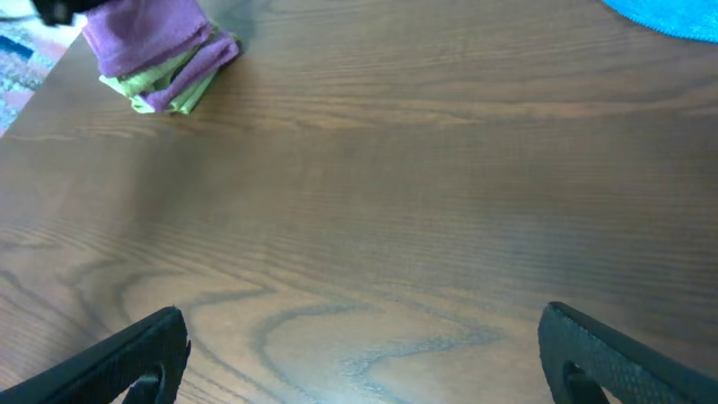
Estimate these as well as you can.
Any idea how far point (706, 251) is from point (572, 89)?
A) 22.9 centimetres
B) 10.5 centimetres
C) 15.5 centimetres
C
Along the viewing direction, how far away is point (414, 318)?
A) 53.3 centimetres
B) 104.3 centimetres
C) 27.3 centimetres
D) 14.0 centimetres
C
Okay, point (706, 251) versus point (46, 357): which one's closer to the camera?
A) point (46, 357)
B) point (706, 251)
B
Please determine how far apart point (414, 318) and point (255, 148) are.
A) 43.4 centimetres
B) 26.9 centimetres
B
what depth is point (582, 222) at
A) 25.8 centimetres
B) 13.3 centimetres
A
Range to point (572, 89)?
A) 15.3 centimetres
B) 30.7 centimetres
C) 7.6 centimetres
B
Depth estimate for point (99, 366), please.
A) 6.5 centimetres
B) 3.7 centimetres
A
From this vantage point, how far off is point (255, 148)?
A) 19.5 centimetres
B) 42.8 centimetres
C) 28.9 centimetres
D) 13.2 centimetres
B
